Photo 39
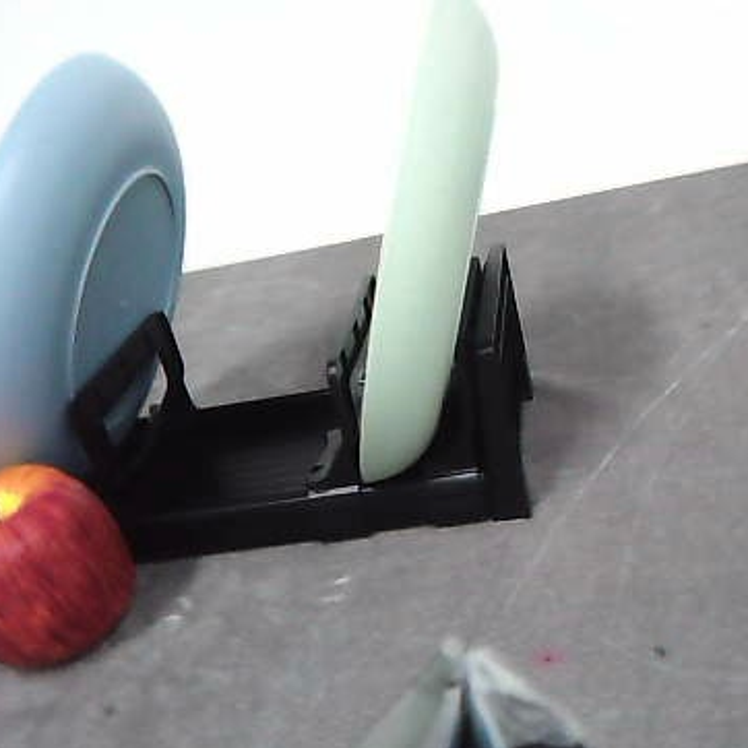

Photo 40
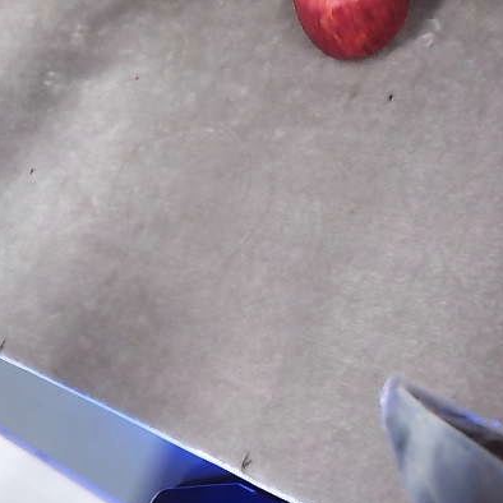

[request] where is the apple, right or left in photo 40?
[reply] right
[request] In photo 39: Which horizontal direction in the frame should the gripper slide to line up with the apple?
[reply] left
